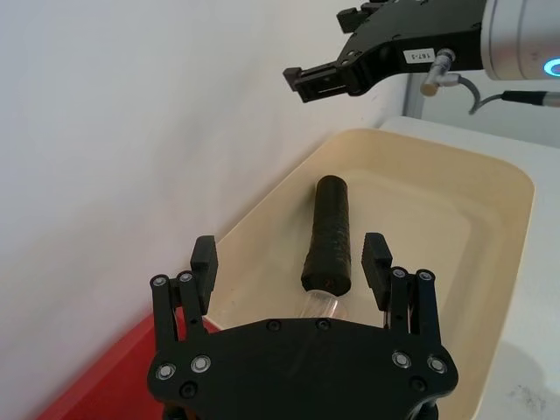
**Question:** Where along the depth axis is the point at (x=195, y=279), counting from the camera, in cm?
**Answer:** I'd say 15.5cm.

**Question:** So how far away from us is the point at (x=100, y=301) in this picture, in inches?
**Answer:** That's 10.6in.

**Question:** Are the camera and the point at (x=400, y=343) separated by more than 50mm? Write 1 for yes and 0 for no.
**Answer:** 1

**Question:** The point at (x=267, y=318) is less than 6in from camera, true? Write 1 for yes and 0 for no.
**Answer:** 0

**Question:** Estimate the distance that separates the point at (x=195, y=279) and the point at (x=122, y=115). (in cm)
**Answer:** About 15.3cm apart.

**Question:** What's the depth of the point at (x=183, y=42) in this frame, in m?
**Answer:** It's 0.274m away.

